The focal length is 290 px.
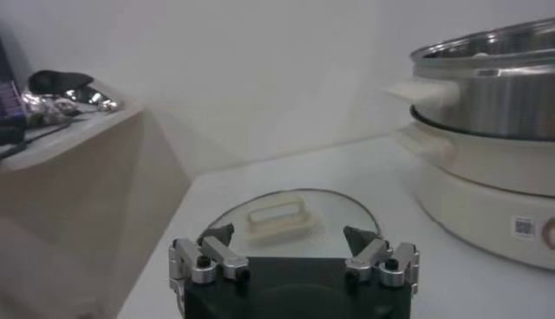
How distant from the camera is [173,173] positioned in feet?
2.400

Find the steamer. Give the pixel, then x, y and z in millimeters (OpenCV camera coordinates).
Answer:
[486,164], at (205, 4, 279)

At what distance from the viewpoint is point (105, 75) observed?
24.90 inches

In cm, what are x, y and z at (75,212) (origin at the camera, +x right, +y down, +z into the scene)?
(-54.8, 14.1, 76.3)

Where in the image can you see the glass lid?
(295, 217)

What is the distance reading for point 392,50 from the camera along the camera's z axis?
628 mm

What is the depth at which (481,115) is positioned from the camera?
0.859 feet

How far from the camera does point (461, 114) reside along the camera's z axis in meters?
0.279

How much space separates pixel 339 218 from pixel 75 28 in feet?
2.148

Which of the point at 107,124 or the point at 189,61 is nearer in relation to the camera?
the point at 107,124

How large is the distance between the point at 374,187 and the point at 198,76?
44.3 centimetres

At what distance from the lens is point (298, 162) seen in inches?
25.78

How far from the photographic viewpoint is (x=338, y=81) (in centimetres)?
65.1

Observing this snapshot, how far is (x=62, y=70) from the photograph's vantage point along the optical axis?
2.050ft

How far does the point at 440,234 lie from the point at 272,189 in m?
0.303

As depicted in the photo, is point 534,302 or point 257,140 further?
point 257,140

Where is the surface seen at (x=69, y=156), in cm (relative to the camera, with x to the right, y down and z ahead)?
(-51.6, -1.0, 69.8)

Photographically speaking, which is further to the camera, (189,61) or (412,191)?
(189,61)

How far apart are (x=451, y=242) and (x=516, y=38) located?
0.303 m
